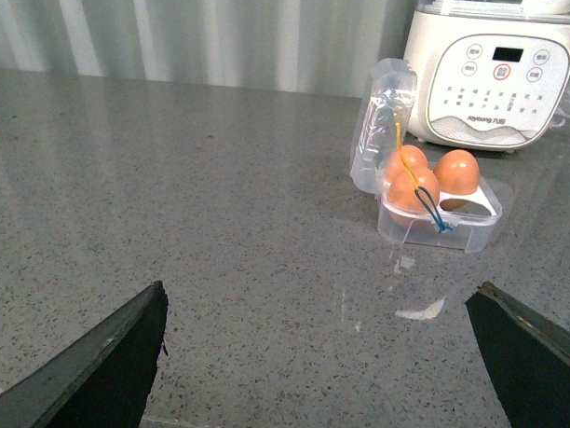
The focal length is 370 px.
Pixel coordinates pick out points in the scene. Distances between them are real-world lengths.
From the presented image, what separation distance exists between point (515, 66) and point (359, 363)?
417 mm

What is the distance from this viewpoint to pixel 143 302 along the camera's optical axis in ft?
0.287

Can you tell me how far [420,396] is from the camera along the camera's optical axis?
208mm

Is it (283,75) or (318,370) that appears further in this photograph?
(283,75)

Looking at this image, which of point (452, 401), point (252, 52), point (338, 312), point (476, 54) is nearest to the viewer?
point (452, 401)

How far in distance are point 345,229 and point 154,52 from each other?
2.084ft

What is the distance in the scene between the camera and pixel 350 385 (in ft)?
0.699

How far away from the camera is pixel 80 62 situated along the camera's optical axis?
31.41 inches

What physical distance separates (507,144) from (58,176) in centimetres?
55.7

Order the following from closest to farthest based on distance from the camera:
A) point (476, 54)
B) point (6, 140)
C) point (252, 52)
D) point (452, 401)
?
point (452, 401) < point (476, 54) < point (6, 140) < point (252, 52)

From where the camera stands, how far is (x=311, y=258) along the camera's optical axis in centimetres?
30.9

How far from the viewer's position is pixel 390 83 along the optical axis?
0.292m

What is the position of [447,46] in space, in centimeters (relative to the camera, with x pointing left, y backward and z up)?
(-20.0, -45.7, 20.7)

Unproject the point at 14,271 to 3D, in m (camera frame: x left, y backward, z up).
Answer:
(0.206, -0.280, -0.044)

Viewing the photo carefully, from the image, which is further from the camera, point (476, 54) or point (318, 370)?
point (476, 54)

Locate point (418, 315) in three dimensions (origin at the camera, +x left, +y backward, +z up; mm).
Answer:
(-94, -261, -72)

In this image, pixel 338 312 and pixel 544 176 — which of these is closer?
pixel 338 312

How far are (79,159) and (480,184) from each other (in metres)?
0.451

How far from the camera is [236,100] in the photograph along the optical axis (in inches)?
27.78

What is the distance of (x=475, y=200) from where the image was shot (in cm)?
34.4

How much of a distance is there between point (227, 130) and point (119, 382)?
51.6 centimetres

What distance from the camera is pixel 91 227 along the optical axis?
332 millimetres

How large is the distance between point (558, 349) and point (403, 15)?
73.9 centimetres
